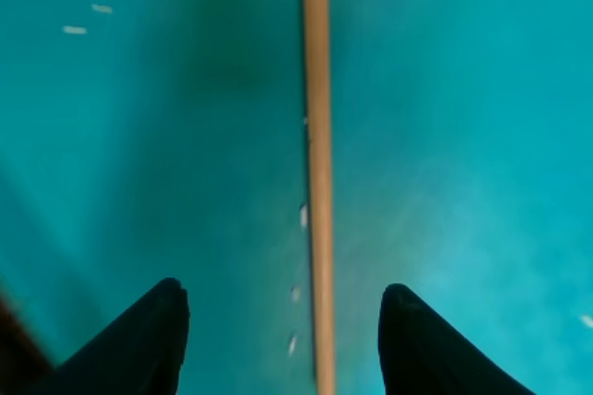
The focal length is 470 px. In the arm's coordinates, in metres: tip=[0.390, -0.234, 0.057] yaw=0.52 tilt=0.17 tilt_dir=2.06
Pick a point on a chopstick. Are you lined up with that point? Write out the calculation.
Chopstick: at (314, 138)
Going straight down, the gripper lands at: (281, 201)
Error right in the image ≈ 0.010 m
Error up in the image ≈ 0.021 m
Image right, in the arm's axes = (cos(yaw), sin(yaw)) = (cos(0.52), sin(0.52)) = (0.868, 0.497)
Image up, in the arm's axes = (-sin(yaw), cos(yaw)) = (-0.497, 0.868)
Move = error right · image right + error up · image up = 0.010 · (0.868, 0.497) + 0.021 · (-0.497, 0.868) = (-0.002, 0.023) m
New position = tip + move = (0.390, -0.234) + (-0.002, 0.023) = (0.388, -0.211) m
Length of the move = √((-0.002)² + 0.023²) = 0.023 m
Lined up (within 0.02 m)? 0.023 ≥ 0.02, so no
